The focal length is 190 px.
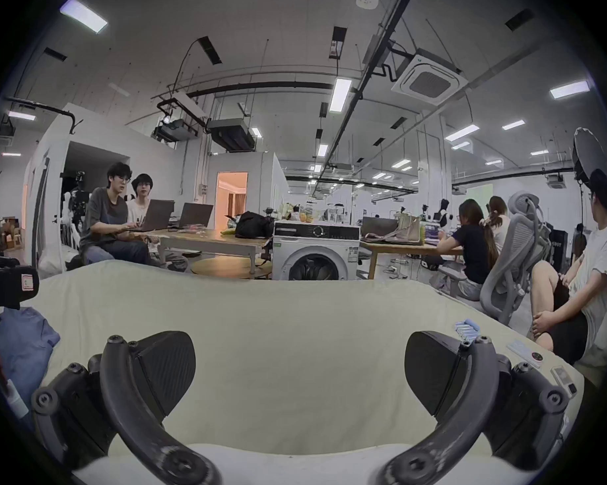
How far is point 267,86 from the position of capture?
291.1 centimetres

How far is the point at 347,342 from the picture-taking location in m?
0.425

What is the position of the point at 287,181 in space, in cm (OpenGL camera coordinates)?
(-66.6, 264.4, -783.3)

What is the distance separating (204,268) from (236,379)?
1.342 meters

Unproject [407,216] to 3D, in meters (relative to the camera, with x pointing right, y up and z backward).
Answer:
(0.788, 0.198, -1.273)

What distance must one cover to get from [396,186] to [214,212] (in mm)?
7645

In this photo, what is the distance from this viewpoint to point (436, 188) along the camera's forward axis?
5.040 metres

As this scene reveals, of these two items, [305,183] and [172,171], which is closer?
[172,171]

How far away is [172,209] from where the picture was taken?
1.202 m

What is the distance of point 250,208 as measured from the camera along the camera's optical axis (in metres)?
5.961

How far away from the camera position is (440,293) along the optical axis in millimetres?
744

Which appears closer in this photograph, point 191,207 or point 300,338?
point 300,338

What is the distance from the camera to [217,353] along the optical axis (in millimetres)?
339

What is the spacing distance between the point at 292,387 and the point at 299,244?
38.68 inches

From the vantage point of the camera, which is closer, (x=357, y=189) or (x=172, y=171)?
(x=172, y=171)

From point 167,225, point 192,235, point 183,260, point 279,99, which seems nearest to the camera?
point 192,235

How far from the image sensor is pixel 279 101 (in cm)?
533.1

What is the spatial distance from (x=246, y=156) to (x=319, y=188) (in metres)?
3.445

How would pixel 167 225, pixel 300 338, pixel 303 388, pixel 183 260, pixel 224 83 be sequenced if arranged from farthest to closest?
pixel 224 83 > pixel 183 260 > pixel 167 225 > pixel 300 338 > pixel 303 388

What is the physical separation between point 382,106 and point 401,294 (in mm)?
7026

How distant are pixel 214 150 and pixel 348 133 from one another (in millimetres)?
5607

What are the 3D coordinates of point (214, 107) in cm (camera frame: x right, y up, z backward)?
(-289.3, 443.6, -463.9)

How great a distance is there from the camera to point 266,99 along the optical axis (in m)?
5.173
